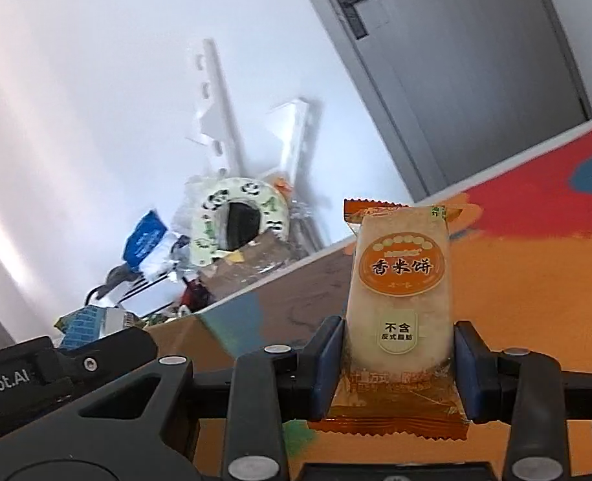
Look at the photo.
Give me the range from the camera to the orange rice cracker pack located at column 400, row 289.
134 millimetres

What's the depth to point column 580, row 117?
1741 millimetres

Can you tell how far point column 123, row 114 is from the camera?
2006 millimetres

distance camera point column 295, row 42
1786 millimetres

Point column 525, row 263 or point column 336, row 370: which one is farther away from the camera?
point column 525, row 263

